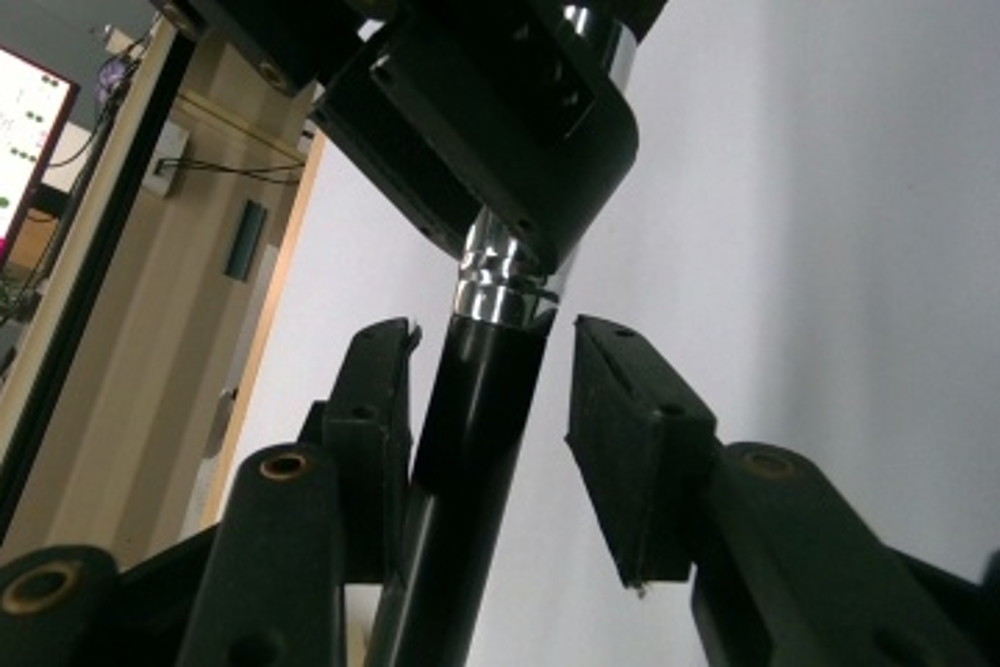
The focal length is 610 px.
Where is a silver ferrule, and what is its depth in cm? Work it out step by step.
Location: (506, 293)
Edges: (463, 262), (548, 277)
Size in the image = √((548 - 463)² + (277 - 262)²) = 86 px
True size ≈ 1.4 cm
Distance from the camera = focal length · true size / size in the image = 610 · 1.4 / 86 = 9.9 cm
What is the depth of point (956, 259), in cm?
13.0
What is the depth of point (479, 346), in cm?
9.7
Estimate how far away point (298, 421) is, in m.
0.367
